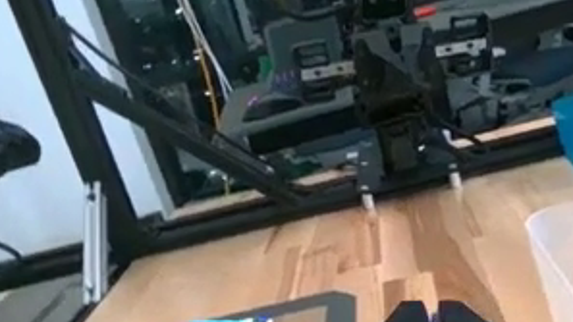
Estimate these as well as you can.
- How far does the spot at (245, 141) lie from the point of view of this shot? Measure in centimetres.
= 118.2
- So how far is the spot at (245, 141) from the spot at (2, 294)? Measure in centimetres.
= 48.2
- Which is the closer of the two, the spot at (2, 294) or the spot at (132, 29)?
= spot at (2, 294)
